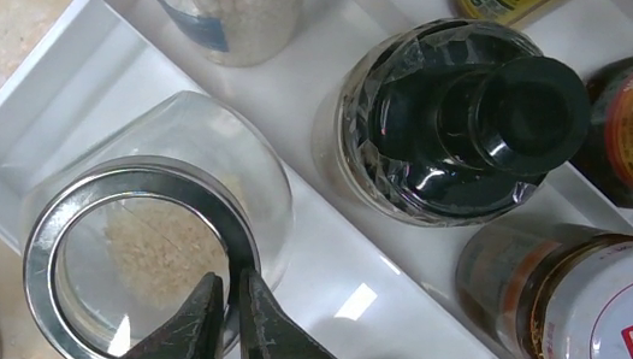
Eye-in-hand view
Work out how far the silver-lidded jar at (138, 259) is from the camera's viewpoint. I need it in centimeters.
Depth: 15.4 centimeters.
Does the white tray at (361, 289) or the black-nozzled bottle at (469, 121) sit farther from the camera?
Farther: the white tray
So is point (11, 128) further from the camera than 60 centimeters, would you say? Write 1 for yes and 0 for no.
0
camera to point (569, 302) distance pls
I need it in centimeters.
Somewhere near 17.0 centimeters.
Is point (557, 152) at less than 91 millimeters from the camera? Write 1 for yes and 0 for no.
0
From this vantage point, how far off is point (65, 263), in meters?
Around 0.151 meters.
